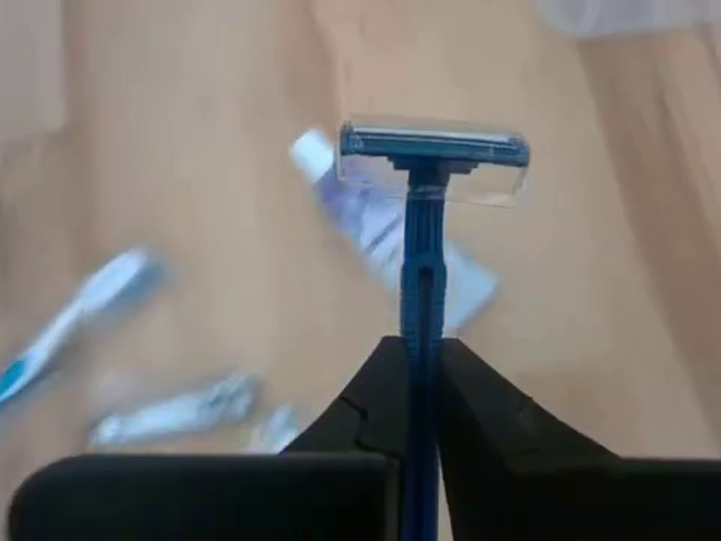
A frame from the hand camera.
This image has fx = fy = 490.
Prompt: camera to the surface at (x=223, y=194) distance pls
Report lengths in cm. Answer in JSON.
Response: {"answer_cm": 23.0}

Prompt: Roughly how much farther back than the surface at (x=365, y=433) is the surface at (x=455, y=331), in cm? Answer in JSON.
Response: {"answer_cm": 13.2}

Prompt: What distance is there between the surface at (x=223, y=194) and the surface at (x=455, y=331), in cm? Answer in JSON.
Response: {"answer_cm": 12.3}

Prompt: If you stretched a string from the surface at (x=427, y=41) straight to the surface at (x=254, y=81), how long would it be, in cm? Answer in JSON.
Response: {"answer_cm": 8.4}

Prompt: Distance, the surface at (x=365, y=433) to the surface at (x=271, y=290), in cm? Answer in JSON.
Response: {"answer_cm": 15.7}

